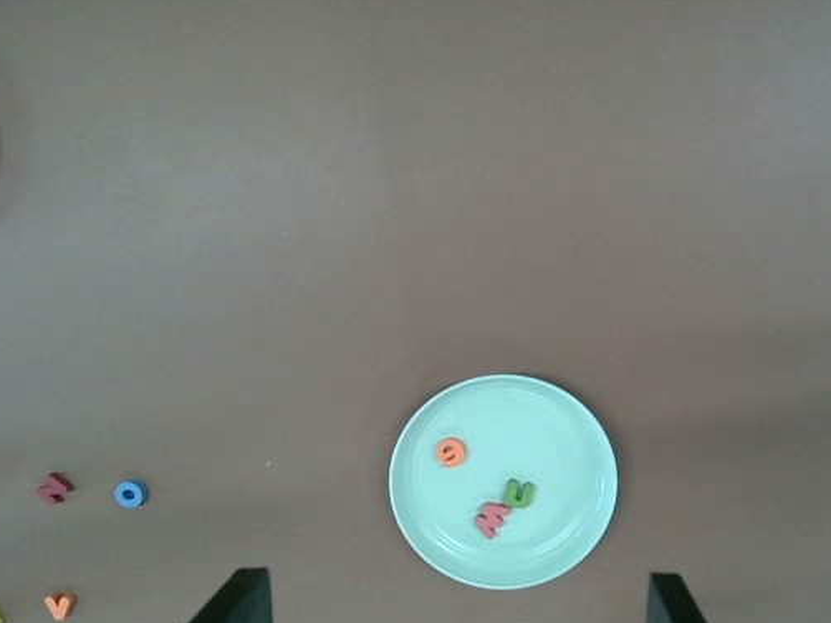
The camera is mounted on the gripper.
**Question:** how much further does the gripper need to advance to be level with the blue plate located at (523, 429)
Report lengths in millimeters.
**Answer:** Approx. 399 millimeters

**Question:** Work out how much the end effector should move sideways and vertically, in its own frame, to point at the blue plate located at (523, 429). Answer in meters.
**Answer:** 0.029 meters to the right / 0.054 meters down

